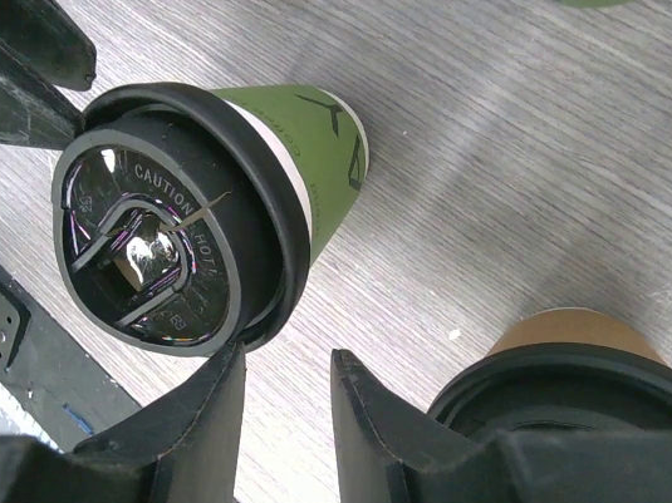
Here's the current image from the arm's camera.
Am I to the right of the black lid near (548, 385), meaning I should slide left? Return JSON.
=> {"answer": false}
